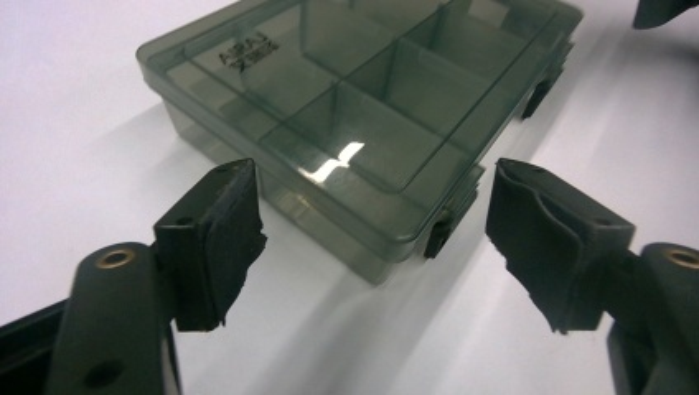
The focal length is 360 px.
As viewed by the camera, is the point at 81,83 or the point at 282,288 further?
the point at 81,83

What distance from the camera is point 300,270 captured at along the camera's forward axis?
0.486 ft

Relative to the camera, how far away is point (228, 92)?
141 mm

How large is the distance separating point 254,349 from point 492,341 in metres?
0.091

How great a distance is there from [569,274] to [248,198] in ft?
0.257

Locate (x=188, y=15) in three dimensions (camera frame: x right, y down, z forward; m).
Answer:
(-0.109, -0.124, 0.241)

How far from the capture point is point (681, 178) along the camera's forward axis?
0.664ft

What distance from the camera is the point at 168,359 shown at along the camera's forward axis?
2.12 inches

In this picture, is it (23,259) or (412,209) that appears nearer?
(412,209)

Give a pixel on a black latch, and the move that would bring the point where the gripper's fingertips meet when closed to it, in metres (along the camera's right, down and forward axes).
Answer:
(440, 236), offset (0.031, 0.020, 0.033)

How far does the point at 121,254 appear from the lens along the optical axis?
0.072 m

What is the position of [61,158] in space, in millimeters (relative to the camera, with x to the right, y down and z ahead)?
(-134, -18, 166)

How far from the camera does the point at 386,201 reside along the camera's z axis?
118 millimetres

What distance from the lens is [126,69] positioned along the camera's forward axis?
8.04 inches

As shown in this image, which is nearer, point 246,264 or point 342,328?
point 246,264

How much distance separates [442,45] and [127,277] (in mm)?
207

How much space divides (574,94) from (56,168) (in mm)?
301

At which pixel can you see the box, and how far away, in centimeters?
[363,124], 13.9 centimeters

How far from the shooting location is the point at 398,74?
0.189 m
